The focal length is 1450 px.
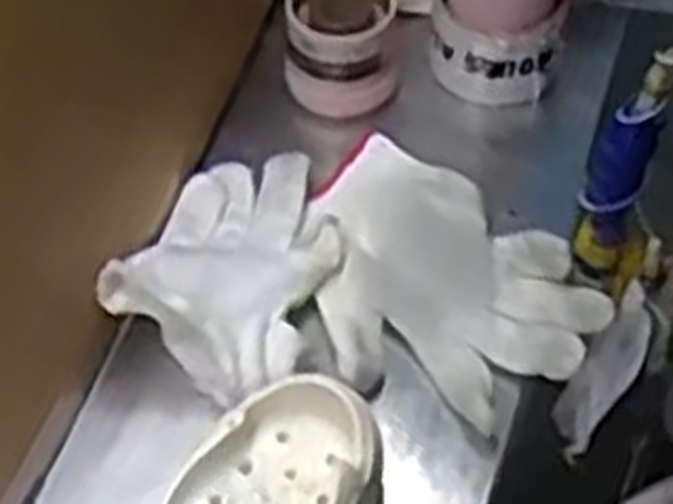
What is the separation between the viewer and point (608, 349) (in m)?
0.818

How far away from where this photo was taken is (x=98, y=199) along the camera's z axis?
0.928 m

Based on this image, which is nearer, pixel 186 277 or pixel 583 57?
pixel 186 277

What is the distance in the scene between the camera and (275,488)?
69.6cm

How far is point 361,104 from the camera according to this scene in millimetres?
879

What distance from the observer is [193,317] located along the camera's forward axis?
0.727 meters

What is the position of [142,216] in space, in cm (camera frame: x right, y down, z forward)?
(-12.6, -2.3, 94.0)

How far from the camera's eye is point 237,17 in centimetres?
89.3

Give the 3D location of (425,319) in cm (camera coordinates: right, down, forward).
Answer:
(4.7, 3.6, 77.6)

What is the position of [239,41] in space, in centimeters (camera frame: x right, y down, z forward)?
(-6.0, -13.1, 89.6)

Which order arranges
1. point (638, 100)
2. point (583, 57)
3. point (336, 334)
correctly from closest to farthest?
1. point (638, 100)
2. point (336, 334)
3. point (583, 57)

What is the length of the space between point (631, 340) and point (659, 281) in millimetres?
74

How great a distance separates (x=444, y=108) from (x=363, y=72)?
0.073 metres

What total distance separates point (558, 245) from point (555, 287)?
0.075 ft

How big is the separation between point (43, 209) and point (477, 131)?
0.920 ft

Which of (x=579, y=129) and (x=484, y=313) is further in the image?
(x=579, y=129)

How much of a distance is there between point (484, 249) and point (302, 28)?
0.173m

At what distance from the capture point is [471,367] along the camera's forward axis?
29.87 inches

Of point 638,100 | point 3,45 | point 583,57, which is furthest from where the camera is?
point 583,57

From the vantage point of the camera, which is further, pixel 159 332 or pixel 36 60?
pixel 36 60

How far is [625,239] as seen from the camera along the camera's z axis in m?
0.771

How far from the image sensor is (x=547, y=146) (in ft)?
3.342

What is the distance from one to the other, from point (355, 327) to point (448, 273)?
62mm
